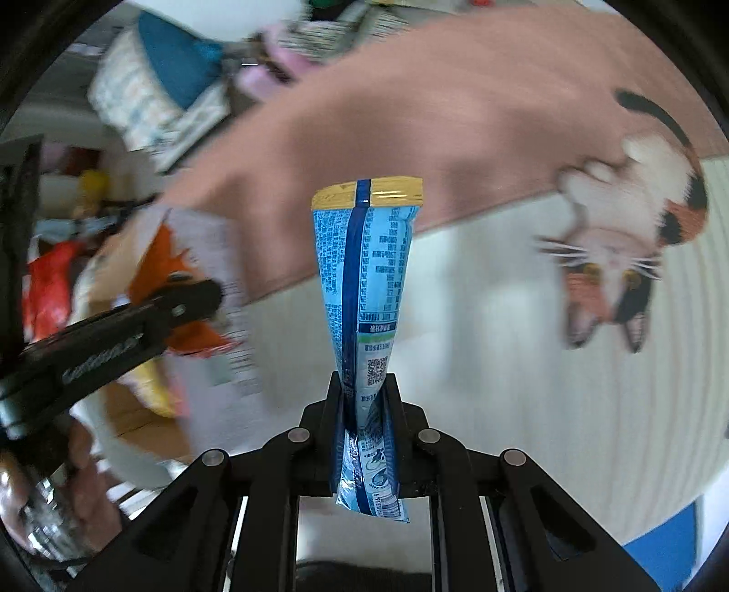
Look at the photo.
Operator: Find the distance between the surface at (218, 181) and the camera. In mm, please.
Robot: That's 335 mm.
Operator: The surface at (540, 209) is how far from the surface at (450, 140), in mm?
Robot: Roughly 106 mm in a straight line.
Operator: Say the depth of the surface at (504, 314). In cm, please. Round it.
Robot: The depth is 22 cm.
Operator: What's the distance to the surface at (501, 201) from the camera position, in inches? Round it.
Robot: Somewhere near 8 in.
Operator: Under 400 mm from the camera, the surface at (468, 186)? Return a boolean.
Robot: true
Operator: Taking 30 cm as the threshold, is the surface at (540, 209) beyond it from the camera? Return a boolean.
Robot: false
